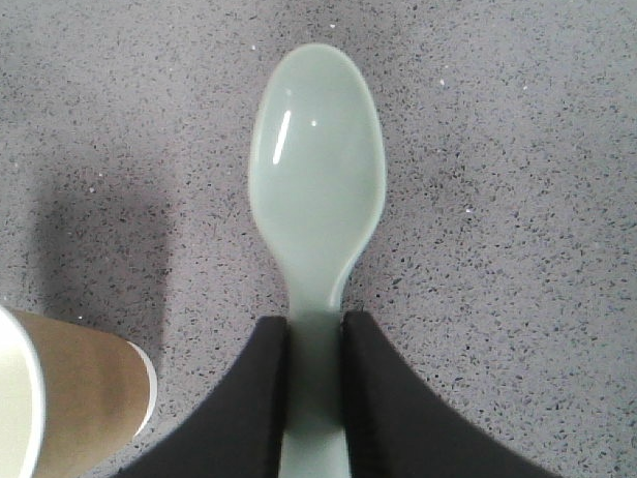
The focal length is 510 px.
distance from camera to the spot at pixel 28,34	33 centimetres
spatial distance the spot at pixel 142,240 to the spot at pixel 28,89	13 centimetres
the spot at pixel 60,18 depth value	33 centimetres
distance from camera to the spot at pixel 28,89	32 centimetres
